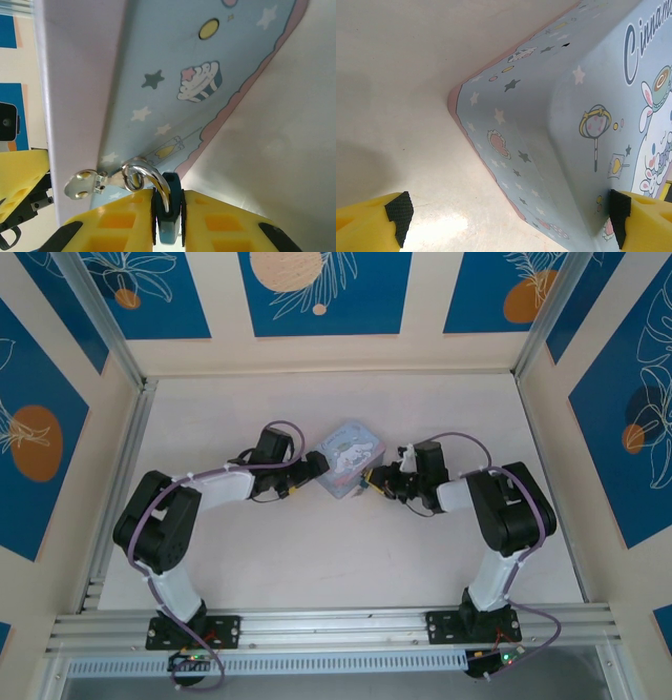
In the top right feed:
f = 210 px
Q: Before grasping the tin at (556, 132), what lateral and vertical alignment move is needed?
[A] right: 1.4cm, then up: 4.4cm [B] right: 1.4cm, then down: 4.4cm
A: [A]
